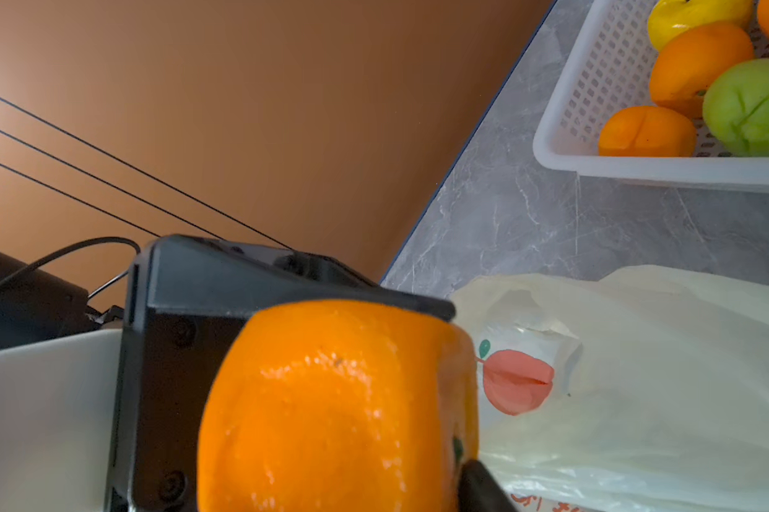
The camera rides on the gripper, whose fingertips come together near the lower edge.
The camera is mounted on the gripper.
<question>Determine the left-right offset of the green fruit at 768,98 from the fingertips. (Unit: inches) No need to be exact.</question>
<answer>Estimate: 12 inches right.</answer>
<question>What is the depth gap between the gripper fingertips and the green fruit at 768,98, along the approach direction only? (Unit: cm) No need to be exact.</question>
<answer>Roughly 26 centimeters ahead of the tips.</answer>
